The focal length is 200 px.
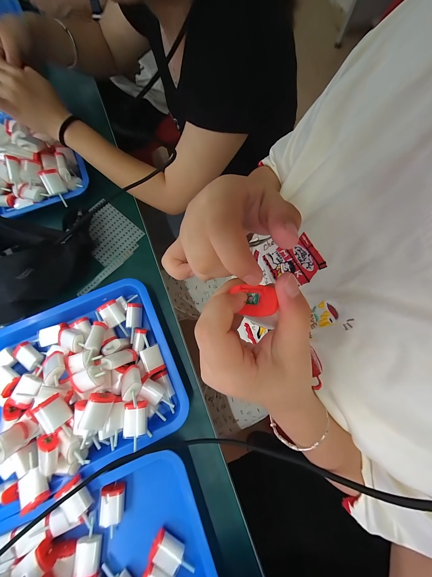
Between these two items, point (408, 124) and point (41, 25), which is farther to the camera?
point (41, 25)

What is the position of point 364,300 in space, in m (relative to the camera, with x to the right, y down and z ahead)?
(0.116, 0.010, 0.155)

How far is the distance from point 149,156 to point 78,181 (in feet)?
2.19

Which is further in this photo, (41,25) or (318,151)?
(41,25)

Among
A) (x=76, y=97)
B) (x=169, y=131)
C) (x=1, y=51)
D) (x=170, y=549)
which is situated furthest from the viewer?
(x=169, y=131)

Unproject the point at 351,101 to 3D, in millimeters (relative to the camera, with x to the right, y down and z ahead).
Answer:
(113, -155, 165)

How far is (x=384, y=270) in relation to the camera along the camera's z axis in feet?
0.48

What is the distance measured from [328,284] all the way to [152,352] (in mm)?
275

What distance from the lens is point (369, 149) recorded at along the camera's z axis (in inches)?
6.08

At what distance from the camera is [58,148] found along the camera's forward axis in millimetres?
420

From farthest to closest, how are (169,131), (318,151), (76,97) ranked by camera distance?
1. (169,131)
2. (76,97)
3. (318,151)

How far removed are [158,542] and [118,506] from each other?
0.07 meters

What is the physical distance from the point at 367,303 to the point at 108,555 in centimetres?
48.7

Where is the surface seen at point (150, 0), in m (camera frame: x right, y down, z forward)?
(-0.081, -0.354, 0.245)

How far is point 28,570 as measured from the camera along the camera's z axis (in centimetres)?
25.5

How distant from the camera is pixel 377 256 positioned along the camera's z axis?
0.489 feet

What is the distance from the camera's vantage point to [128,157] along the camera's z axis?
0.38 metres

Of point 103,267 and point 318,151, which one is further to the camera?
point 103,267

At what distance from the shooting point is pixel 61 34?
0.38m

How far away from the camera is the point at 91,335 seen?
0.31 metres

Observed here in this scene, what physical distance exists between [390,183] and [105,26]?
64.7 centimetres

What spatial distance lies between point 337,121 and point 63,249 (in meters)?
0.43

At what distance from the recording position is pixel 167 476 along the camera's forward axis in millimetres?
303
